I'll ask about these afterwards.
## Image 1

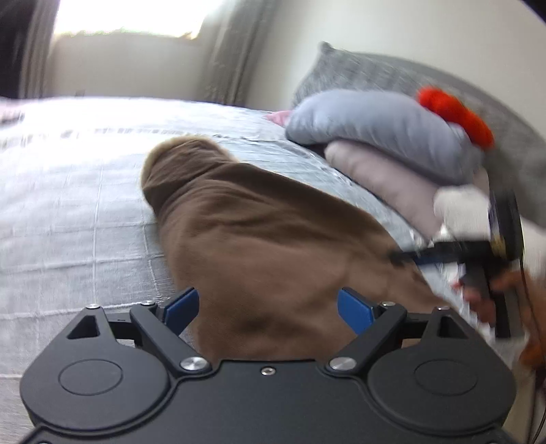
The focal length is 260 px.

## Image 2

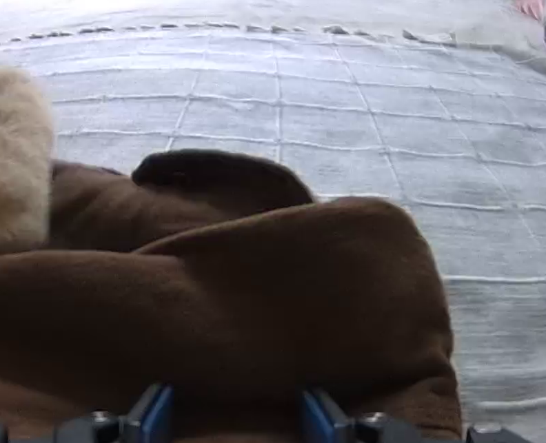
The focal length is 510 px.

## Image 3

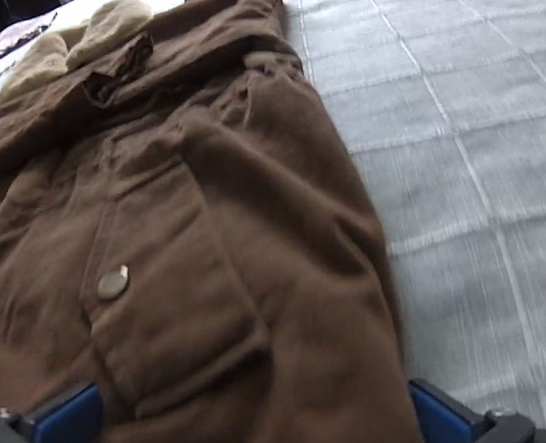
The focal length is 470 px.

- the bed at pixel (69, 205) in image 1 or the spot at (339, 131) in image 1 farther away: the spot at (339, 131) in image 1
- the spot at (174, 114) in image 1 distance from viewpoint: 89.9 cm
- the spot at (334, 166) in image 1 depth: 86.6 cm
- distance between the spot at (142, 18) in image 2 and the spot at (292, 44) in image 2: 25.6 cm
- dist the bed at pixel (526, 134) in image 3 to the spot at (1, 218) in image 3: 33.5 cm
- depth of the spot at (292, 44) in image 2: 55.0 cm
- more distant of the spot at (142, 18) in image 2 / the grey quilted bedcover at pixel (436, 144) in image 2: the spot at (142, 18) in image 2
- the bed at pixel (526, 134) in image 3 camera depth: 21.2 cm
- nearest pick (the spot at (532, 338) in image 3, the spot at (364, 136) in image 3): the spot at (532, 338) in image 3
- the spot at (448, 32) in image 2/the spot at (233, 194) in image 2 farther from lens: the spot at (448, 32) in image 2
